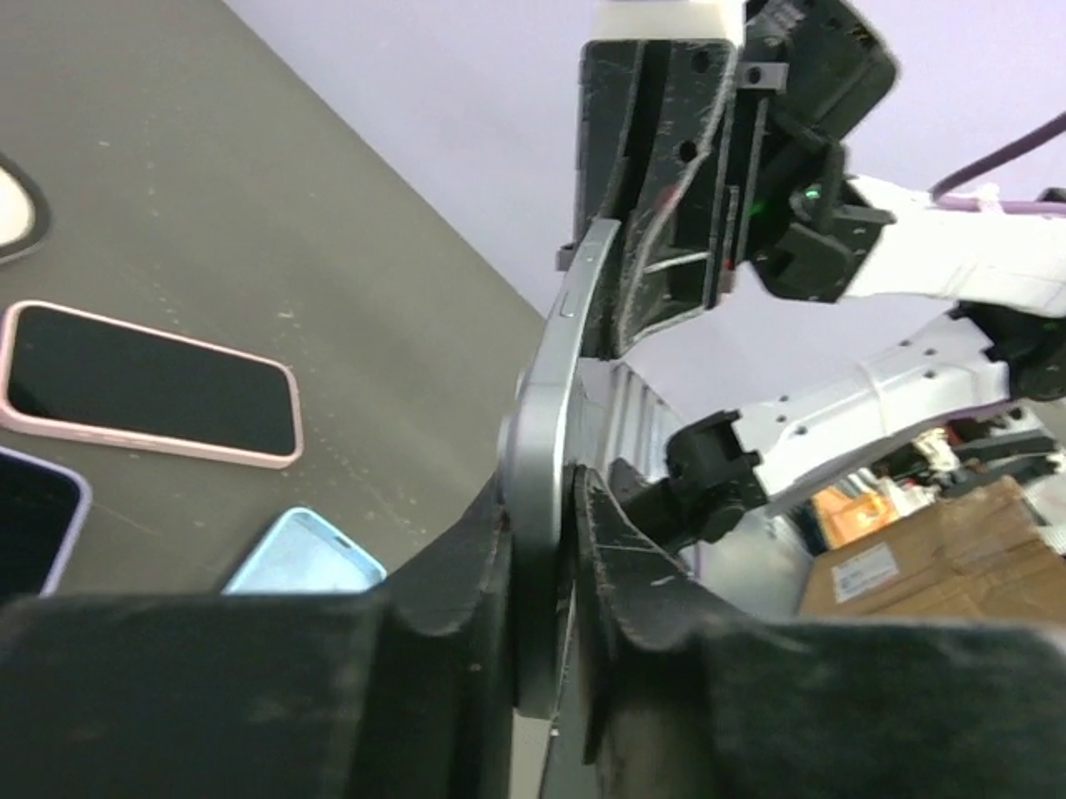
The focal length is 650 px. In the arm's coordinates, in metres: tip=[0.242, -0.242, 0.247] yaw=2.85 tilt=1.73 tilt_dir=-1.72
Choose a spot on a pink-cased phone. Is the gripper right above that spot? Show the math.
Pink-cased phone: at (12, 420)
Where the gripper would land: (170, 795)
Offset right in the image ≈ -0.134 m
Offset up in the image ≈ 0.117 m
Image right, in the arm's axes = (cos(yaw), sin(yaw)) = (cos(2.85), sin(2.85)) = (-0.958, 0.287)
Image up, in the arm's axes = (-sin(yaw), cos(yaw)) = (-0.287, -0.958)
Move = offset right * image right + offset up * image up = -0.134 * (-0.958, 0.287) + 0.117 * (-0.287, -0.958) = (0.095, -0.151) m
Target = tip + move = (0.242, -0.242) + (0.095, -0.151) = (0.337, -0.393) m
Distance to move = sqrt(0.095^2 + (-0.151)^2) = 0.178 m
Lined up (within 0.02 m)? 0.178 >= 0.02, so no
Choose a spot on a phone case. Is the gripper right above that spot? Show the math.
Phone case: at (72, 475)
Where the gripper would land: (170, 795)
Offset right in the image ≈ -0.101 m
Offset up in the image ≈ 0.103 m
Image right, in the arm's axes = (cos(yaw), sin(yaw)) = (cos(2.85), sin(2.85)) = (-0.958, 0.287)
Image up, in the arm's axes = (-sin(yaw), cos(yaw)) = (-0.287, -0.958)
Move = offset right * image right + offset up * image up = -0.101 * (-0.958, 0.287) + 0.103 * (-0.287, -0.958) = (0.067, -0.128) m
Target = tip + move = (0.242, -0.242) + (0.067, -0.128) = (0.309, -0.370) m
Distance to move = sqrt(0.067^2 + (-0.128)^2) = 0.144 m
Lined up (within 0.02 m)? 0.144 >= 0.02, so no
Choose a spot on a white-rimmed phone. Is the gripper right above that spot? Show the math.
White-rimmed phone: at (45, 498)
Where the gripper would land: (170, 795)
Offset right in the image ≈ -0.103 m
Offset up in the image ≈ 0.087 m
Image right, in the arm's axes = (cos(yaw), sin(yaw)) = (cos(2.85), sin(2.85)) = (-0.958, 0.287)
Image up, in the arm's axes = (-sin(yaw), cos(yaw)) = (-0.287, -0.958)
Move = offset right * image right + offset up * image up = -0.103 * (-0.958, 0.287) + 0.087 * (-0.287, -0.958) = (0.074, -0.113) m
Target = tip + move = (0.242, -0.242) + (0.074, -0.113) = (0.316, -0.355) m
Distance to move = sqrt(0.074^2 + (-0.113)^2) = 0.135 m
Lined up (within 0.02 m)? 0.135 >= 0.02, so no
